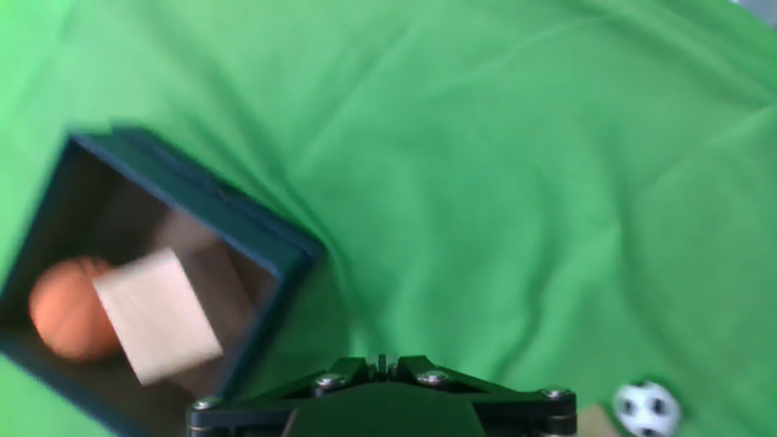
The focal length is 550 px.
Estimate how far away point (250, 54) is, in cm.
36.5
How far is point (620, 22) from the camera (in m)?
0.335
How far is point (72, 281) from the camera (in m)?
0.343
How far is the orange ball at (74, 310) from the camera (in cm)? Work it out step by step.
Actual size: about 4.5 cm
Edges: (30, 315), (102, 307)
Apparent size = sqrt((102 - 30)^2 + (315 - 307)^2) = 72 px
Depth = focal length * actual size / apparent size = 550 * 4.5 / 72 = 34.4 cm
